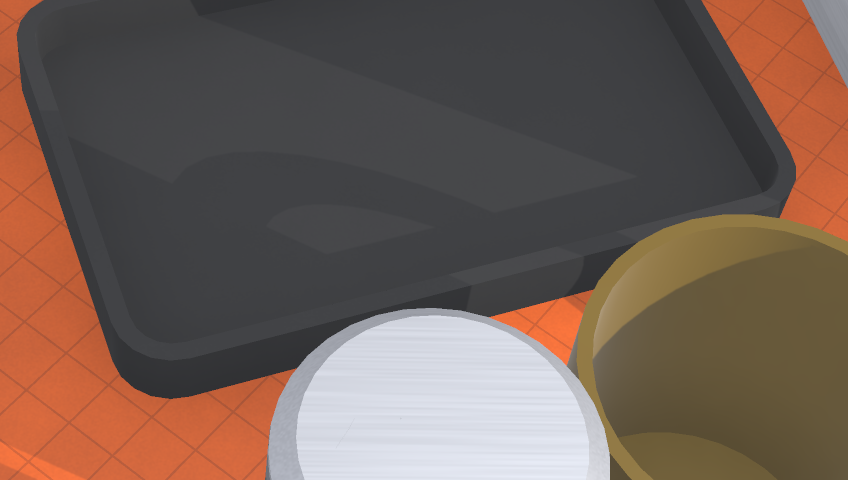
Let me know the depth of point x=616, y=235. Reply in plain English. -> Somewhere near 0.473 metres.
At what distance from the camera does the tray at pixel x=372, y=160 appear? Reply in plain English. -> 0.495 metres or so.
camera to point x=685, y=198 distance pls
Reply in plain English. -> Roughly 0.499 metres from the viewpoint.
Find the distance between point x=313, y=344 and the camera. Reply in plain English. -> I'd say 0.456 metres.
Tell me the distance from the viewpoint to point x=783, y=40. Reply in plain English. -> Estimated at 0.538 metres.
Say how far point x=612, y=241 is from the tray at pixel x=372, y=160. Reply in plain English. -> That's roughly 0.066 metres.
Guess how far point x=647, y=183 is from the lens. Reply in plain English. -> 0.501 metres, roughly.
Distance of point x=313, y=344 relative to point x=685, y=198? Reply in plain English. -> 0.107 metres or so.
